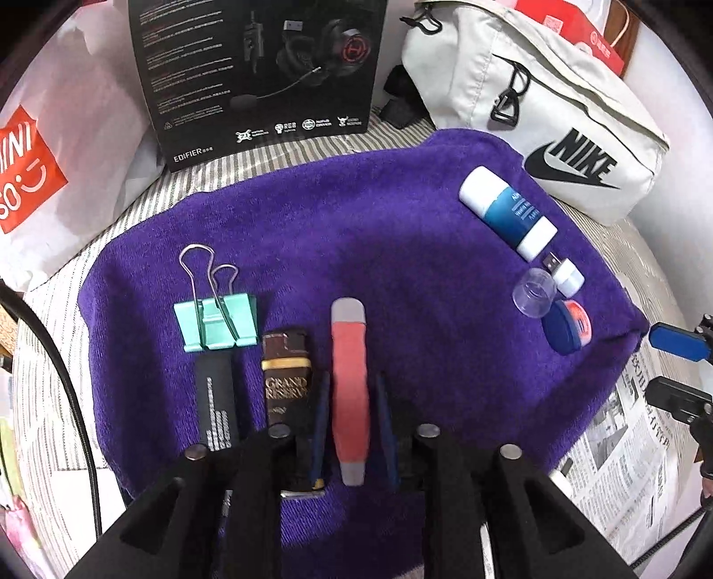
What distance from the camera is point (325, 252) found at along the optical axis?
0.162m

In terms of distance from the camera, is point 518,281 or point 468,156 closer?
point 518,281

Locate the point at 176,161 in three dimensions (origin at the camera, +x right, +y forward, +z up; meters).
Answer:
(-0.168, 0.194, 0.141)

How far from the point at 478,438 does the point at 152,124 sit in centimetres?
33.1

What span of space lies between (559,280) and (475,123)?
161 millimetres

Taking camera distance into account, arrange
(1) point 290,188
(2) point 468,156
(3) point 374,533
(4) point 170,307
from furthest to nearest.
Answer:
(2) point 468,156 → (1) point 290,188 → (4) point 170,307 → (3) point 374,533

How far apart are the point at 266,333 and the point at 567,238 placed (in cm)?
23.2

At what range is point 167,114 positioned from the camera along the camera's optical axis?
0.485 ft

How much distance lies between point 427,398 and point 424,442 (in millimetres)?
58

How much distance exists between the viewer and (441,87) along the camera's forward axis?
19.7 cm

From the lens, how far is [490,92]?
16.1 centimetres

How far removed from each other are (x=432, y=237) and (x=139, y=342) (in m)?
0.194

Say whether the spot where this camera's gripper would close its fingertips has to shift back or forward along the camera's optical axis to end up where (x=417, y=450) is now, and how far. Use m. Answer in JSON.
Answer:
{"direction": "back", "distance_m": 0.057}

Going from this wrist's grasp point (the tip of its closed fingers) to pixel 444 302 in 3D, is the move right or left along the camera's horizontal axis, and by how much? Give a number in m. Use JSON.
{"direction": "right", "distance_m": 0.054}

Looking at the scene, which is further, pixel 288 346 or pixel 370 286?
pixel 370 286

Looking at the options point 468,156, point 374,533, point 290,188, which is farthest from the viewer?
point 468,156

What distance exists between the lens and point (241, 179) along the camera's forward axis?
19.8 centimetres

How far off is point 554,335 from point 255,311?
0.596ft

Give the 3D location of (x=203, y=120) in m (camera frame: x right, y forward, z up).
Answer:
(-0.131, 0.172, 0.166)

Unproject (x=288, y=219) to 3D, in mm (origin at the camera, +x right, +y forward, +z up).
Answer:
(-40, 164, 57)

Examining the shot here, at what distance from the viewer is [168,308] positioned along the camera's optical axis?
0.440 feet

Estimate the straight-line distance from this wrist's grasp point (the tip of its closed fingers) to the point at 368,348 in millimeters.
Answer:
19

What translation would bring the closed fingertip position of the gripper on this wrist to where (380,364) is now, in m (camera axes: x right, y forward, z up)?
(0.014, 0.003, 0.007)

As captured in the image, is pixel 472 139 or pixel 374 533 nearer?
pixel 374 533

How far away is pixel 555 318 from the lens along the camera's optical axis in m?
0.140

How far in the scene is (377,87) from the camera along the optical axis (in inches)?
10.69

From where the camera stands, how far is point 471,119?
193 millimetres
